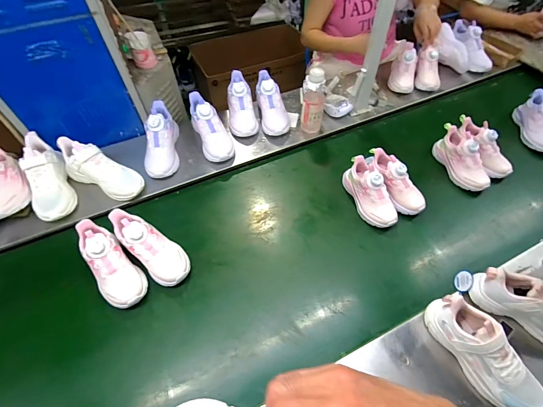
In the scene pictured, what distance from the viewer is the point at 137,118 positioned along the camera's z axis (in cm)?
93.0

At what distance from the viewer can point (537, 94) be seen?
0.978 metres

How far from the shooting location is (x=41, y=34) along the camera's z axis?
0.674 meters

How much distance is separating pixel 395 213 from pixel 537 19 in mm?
1150

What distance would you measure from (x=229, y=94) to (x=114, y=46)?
12.22 inches

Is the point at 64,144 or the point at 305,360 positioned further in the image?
the point at 64,144

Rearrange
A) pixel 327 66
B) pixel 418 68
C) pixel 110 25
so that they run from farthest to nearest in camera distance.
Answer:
pixel 327 66 → pixel 418 68 → pixel 110 25

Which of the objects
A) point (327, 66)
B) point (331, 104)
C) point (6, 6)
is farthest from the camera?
point (327, 66)

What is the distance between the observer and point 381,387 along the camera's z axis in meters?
0.233

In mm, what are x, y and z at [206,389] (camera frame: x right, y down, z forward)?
(-125, 362, 614)

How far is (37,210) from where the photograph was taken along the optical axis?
768 mm

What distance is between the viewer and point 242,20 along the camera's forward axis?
76.21 inches

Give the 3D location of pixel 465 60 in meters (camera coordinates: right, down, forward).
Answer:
(0.727, -0.534, 1.121)

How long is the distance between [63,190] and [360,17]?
1.169 m

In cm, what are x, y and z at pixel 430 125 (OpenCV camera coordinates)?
(53.7, -26.3, 101.5)

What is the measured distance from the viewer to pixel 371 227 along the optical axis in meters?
0.807

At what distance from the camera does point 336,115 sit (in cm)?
99.5

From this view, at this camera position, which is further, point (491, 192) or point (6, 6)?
point (491, 192)

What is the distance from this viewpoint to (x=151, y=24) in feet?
3.441

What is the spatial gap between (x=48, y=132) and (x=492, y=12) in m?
1.702

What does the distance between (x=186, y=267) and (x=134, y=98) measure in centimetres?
49.8

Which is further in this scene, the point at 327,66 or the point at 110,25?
the point at 327,66

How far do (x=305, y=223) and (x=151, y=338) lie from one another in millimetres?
446
